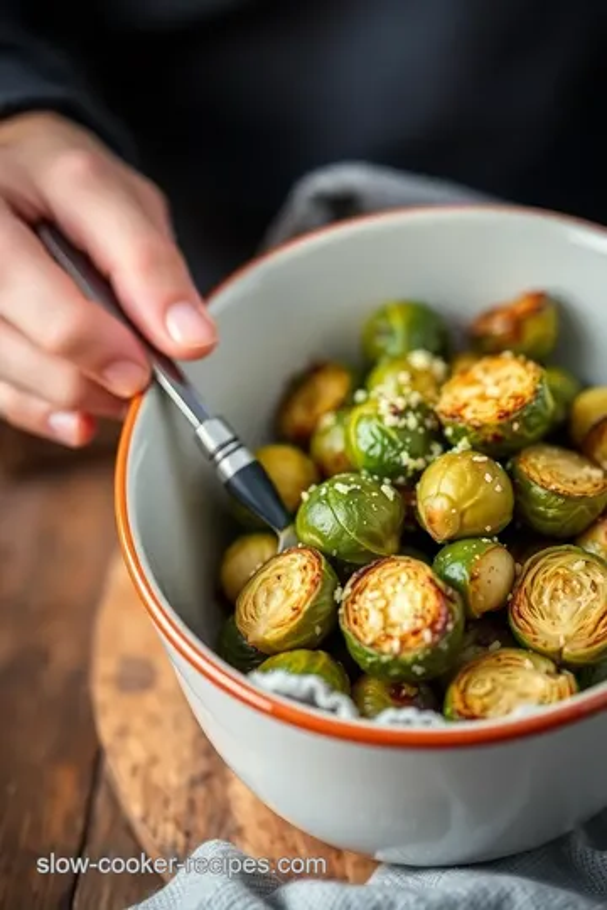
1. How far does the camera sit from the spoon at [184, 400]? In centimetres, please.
about 61.4 centimetres
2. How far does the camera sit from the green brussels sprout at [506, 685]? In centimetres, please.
about 54.5 centimetres
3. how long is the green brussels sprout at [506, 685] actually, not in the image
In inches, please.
about 1.4 inches
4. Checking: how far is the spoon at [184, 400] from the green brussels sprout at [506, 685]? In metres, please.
about 0.144 metres
